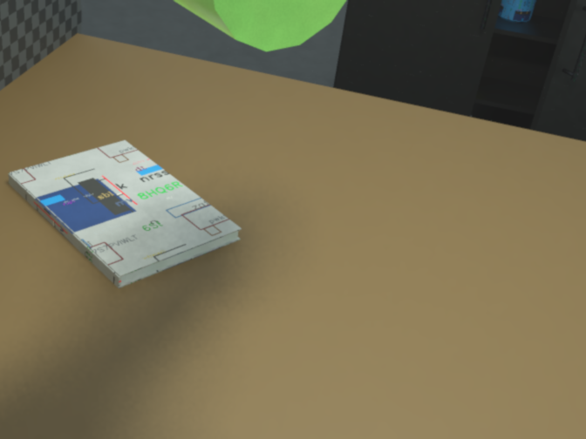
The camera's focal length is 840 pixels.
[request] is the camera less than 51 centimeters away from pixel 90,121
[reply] No.
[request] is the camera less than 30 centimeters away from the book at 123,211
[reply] No.
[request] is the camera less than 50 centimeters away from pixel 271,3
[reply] Yes.
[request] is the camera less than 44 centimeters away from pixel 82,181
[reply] No.
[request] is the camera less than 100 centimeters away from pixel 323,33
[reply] No.
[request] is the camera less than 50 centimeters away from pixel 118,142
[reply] No.
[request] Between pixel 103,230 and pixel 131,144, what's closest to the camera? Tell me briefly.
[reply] In the comparison between pixel 103,230 and pixel 131,144, the closer to the camera is pixel 103,230.
